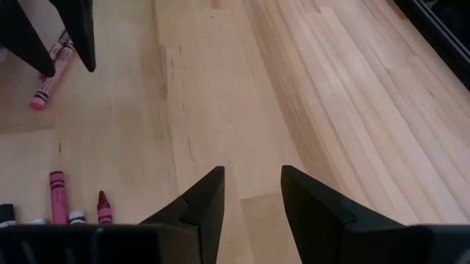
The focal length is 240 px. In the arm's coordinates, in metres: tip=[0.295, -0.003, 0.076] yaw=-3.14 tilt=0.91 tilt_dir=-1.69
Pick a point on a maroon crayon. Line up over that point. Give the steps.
Maroon crayon: pixel (105, 213)
Where the gripper would land: (228, 215)
Gap right in the picture ≈ -0.087 m
Gap up in the picture ≈ -0.004 m
Picture right, in the arm's axes = (cos(yaw), sin(yaw)) = (cos(-3.14), sin(-3.14)) = (-1.000, -0.002)
Picture up, in the arm's axes = (-sin(yaw), cos(yaw)) = (0.002, -1.000)
Move = gap right * picture right + gap up * picture up = -0.087 * (-1.000, -0.002) + (-0.004) * (0.002, -1.000) = (0.087, 0.004) m
Goal = tip + move = (0.295, -0.003) + (0.087, 0.004) = (0.382, 0.001) m
Length of the move = sqrt(0.087^2 + 0.004^2) = 0.087 m
Lined up already (within 0.02 m)? 0.087 >= 0.02, so no
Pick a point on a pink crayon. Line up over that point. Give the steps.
Pink crayon: pixel (56, 176)
Where the gripper would land: (228, 215)
Gap right in the picture ≈ -0.127 m
Gap up in the picture ≈ 0.020 m
Picture right, in the arm's axes = (cos(yaw), sin(yaw)) = (cos(-3.14), sin(-3.14)) = (-1.000, -0.002)
Picture up, in the arm's axes = (-sin(yaw), cos(yaw)) = (0.002, -1.000)
Move = gap right * picture right + gap up * picture up = -0.127 * (-1.000, -0.002) + 0.020 * (0.002, -1.000) = (0.127, -0.020) m
Goal = tip + move = (0.295, -0.003) + (0.127, -0.020) = (0.422, -0.023) m
Length of the move = sqrt(0.127^2 + (-0.020)^2) = 0.129 m
Lined up already (within 0.02 m)? 0.129 >= 0.02, so no
